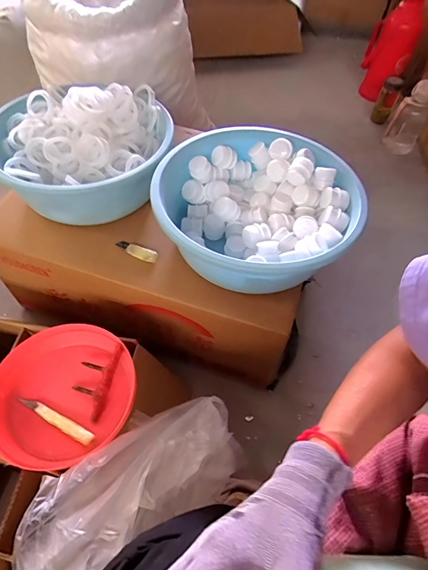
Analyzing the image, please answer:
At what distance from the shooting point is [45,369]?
24.28 inches

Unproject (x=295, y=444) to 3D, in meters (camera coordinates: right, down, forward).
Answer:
(0.066, 0.129, 0.290)

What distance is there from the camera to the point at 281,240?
25.10 inches

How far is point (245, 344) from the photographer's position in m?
0.698

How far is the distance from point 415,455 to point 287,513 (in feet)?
0.811

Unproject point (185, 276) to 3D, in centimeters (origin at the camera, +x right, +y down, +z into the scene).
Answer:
(-5.2, -1.5, 66.4)

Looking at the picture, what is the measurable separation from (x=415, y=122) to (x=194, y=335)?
172.6 cm

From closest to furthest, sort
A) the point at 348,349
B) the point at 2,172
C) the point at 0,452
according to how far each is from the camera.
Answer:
the point at 0,452 < the point at 2,172 < the point at 348,349

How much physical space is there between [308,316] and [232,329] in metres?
0.369

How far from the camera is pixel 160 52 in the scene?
99.8cm

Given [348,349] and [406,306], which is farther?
[348,349]

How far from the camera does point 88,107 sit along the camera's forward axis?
2.352ft

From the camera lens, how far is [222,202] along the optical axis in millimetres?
682

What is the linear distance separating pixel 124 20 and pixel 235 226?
601mm

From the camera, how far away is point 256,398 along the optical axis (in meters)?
0.833

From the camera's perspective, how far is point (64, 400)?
23.59 inches

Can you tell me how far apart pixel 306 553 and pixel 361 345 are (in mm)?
804

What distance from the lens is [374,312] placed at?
1037mm

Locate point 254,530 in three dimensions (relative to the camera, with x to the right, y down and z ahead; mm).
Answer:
(25, 155, 225)

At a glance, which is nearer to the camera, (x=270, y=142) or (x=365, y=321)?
(x=270, y=142)

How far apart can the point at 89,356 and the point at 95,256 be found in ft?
0.646

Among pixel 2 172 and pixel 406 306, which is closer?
pixel 406 306

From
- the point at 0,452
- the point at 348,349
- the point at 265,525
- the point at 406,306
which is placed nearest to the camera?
the point at 265,525
